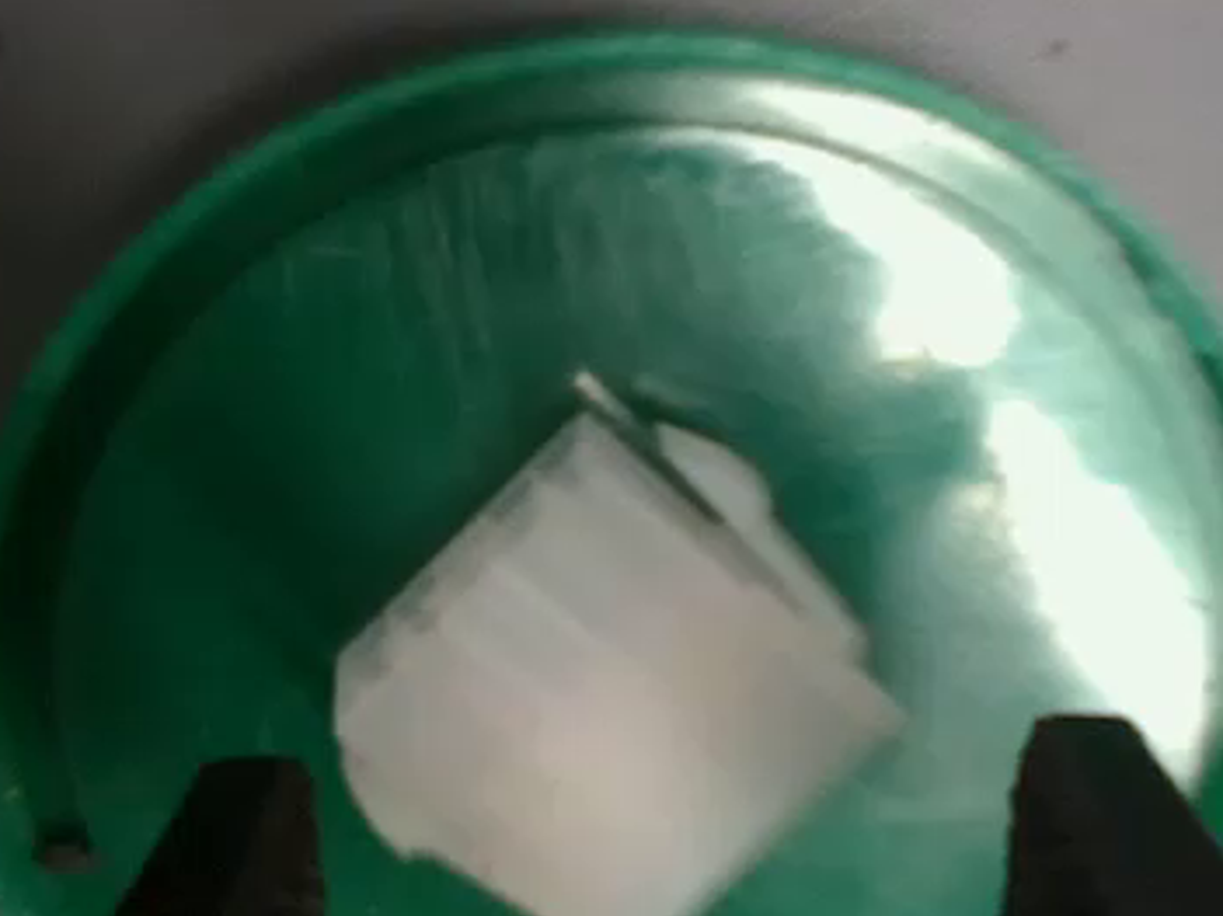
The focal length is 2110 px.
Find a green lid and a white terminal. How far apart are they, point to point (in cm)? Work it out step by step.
Green lid: pixel (144, 419), depth ≈ 13.3 cm
White terminal: pixel (618, 740), depth ≈ 14.0 cm
Difference in the image plane ≈ 3.7 cm
Depth difference = 14.0 − 13.3 = 0.7 cm
Total distance = √(difference in the image plane² + depth difference²) = √(3.7² + 0.7²) = 3.8 cm
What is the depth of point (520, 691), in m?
0.138
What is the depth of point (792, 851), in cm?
14.6
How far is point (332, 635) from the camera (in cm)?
13.8
